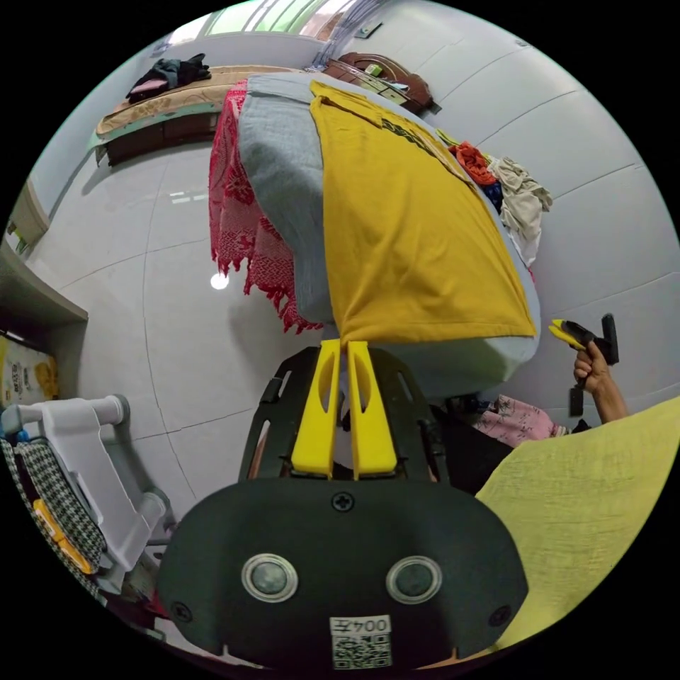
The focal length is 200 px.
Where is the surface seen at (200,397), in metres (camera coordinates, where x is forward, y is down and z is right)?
(0.825, 0.248, -0.708)

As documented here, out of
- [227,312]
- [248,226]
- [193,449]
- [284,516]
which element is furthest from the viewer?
[227,312]

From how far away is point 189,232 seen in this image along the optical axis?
926 millimetres

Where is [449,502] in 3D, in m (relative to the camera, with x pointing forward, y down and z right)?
(0.044, 0.046, 0.032)

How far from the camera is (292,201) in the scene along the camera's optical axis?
0.689 ft

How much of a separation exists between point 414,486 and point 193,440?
1.117 m

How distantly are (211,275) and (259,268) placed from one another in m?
0.884

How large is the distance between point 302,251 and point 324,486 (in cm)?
29.4

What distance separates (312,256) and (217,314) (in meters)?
0.929

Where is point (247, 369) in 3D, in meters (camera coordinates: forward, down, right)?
(0.965, 0.112, -0.493)

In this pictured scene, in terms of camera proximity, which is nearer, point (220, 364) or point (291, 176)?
point (291, 176)

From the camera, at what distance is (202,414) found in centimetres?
81.3

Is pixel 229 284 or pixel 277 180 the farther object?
pixel 229 284

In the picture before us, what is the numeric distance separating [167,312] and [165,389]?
41.1 centimetres

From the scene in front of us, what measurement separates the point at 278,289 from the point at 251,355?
662mm

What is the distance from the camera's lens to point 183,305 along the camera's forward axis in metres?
0.867

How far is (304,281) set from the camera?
11.90 inches

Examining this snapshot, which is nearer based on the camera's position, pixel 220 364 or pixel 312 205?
pixel 312 205

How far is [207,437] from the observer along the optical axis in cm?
79.6

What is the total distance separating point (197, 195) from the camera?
0.969 metres

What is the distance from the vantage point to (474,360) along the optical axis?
0.335 metres

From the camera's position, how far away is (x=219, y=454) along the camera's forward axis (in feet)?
2.617

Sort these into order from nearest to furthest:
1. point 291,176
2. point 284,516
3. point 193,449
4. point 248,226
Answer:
point 284,516
point 291,176
point 248,226
point 193,449
